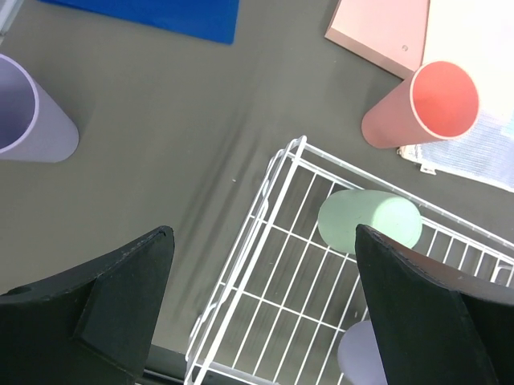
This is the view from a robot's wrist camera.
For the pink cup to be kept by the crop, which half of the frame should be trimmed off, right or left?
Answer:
left
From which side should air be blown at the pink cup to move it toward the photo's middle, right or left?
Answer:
right
